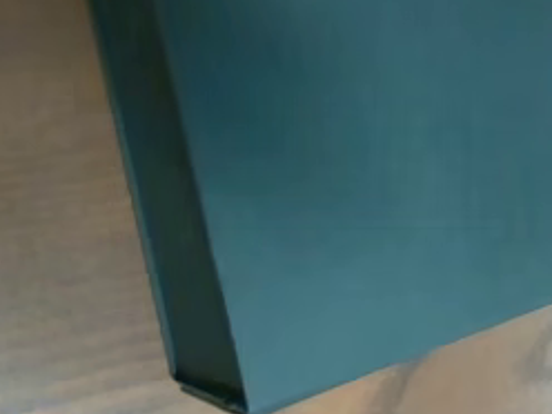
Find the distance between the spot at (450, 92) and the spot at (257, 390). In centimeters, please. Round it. 13 centimeters
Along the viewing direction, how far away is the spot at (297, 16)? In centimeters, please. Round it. 24 centimeters
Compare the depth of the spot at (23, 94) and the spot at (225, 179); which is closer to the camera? the spot at (225, 179)
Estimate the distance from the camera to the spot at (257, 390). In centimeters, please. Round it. 22 centimeters
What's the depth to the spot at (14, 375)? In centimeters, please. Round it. 27 centimeters
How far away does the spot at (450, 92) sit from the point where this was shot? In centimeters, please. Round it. 26 centimeters
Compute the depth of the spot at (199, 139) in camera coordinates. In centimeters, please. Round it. 22 centimeters
